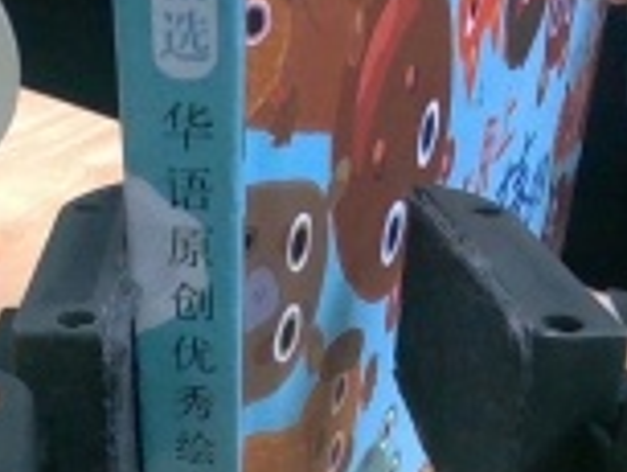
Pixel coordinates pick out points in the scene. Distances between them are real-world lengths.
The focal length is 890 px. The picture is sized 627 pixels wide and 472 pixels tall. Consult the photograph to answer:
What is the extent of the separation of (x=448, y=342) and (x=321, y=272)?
15mm

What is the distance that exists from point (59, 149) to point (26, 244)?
126 mm

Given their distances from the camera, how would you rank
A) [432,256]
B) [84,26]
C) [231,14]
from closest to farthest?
[231,14]
[432,256]
[84,26]

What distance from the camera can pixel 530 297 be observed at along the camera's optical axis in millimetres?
83

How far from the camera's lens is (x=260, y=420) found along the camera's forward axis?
0.298ft

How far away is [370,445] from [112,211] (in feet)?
0.235

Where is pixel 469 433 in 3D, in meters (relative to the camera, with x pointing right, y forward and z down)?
(0.015, 0.088, 0.019)

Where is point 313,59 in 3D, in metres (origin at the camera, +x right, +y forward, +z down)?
(0.000, 0.086, -0.017)

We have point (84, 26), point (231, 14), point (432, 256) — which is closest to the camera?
point (231, 14)

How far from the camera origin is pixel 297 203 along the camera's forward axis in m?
0.089

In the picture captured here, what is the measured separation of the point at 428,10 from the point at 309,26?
0.043m

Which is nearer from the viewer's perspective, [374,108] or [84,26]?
[374,108]

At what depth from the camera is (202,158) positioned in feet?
0.251

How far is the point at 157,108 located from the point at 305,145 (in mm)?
18

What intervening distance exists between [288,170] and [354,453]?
0.066 metres

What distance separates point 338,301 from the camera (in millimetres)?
108

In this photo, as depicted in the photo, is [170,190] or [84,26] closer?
[170,190]

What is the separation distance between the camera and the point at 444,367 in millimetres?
94

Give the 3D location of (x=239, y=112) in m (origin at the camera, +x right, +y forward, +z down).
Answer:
(-0.006, 0.075, -0.010)

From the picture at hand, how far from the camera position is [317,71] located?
8.7cm

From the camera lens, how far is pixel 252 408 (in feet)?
0.289

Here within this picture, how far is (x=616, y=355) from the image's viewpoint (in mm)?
78
